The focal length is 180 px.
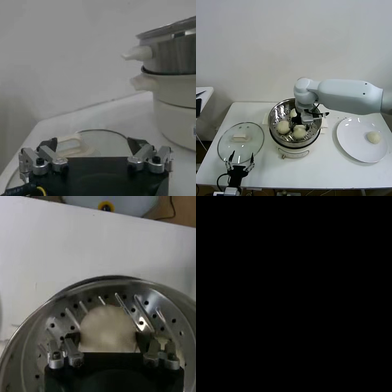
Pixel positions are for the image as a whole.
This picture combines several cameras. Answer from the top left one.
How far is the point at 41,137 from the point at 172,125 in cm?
39.3

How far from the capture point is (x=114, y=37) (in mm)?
642

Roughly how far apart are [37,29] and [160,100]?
1.674ft

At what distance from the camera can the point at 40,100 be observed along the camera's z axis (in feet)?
2.31

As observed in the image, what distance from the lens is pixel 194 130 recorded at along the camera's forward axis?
0.970ft

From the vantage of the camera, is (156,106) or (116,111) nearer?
(156,106)

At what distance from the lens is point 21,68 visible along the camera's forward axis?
2.178 ft

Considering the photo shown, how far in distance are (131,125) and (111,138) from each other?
0.238 ft

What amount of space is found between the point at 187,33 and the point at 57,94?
0.54m

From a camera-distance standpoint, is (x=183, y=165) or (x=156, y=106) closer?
(x=183, y=165)

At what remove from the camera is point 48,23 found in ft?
2.04

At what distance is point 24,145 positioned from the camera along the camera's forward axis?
0.54 m

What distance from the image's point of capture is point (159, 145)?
37.1 centimetres

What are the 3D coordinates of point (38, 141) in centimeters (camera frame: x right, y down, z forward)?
(-18.5, 13.5, 52.8)

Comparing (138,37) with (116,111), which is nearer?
(138,37)

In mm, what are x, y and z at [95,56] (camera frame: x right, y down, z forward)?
(-13, -154, 660)

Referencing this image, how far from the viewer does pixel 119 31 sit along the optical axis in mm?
637
